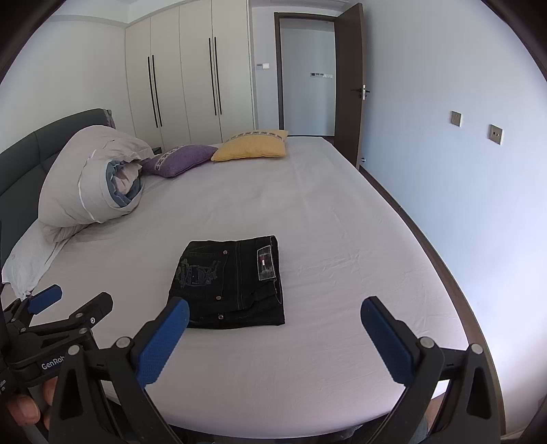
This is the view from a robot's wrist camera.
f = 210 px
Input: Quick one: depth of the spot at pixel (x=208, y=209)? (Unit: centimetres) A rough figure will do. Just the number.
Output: 72
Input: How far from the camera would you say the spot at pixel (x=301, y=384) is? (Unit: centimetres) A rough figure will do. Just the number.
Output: 29
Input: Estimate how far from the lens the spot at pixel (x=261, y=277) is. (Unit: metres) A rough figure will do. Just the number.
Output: 0.43
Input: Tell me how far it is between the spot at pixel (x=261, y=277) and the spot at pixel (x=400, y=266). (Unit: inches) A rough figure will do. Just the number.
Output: 14
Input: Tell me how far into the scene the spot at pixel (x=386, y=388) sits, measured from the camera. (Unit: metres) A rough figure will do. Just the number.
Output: 0.25
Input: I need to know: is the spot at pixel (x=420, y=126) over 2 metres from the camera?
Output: no
